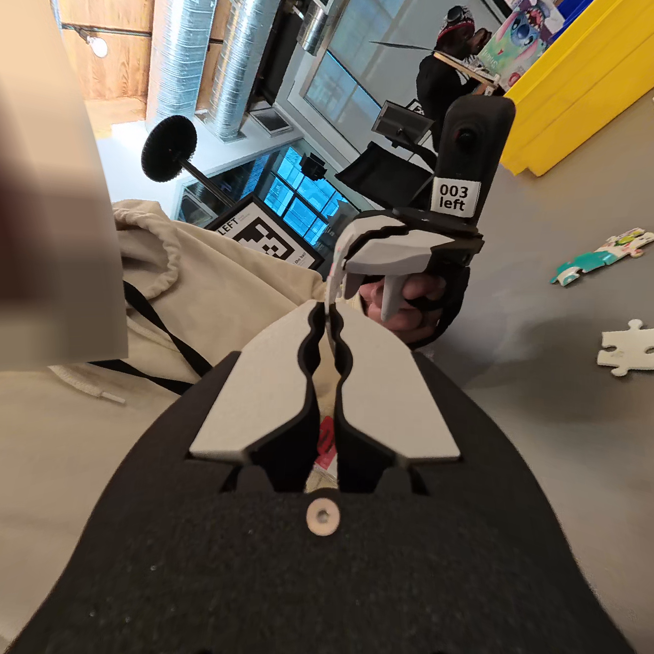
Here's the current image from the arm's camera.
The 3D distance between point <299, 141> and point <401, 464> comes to 230.5 inches.
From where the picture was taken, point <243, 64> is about 114.1 inches away.
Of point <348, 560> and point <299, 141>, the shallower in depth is point <348, 560>.
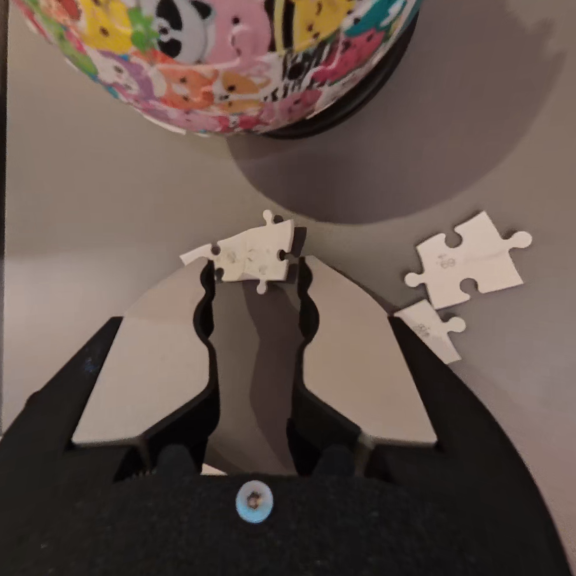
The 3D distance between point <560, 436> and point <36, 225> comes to 13.1 inches.
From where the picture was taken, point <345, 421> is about 2.6 inches away.
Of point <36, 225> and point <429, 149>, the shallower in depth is point <429, 149>.
